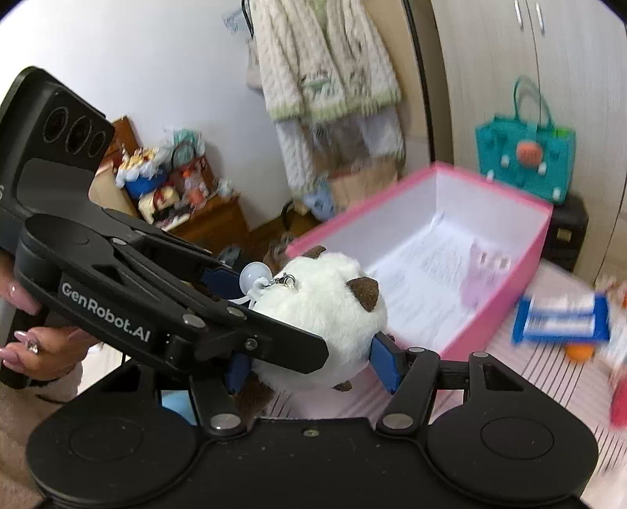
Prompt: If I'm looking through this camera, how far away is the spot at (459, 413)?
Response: About 54 mm.

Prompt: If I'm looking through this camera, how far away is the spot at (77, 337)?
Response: About 108 mm.

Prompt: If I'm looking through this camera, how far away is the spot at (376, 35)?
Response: About 859 mm.

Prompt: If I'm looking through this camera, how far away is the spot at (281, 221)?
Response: About 1863 mm.

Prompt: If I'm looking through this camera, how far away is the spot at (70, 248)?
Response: About 69 mm.

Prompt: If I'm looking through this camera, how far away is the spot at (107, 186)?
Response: About 1080 mm.

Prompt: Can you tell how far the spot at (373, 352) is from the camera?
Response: About 135 mm.

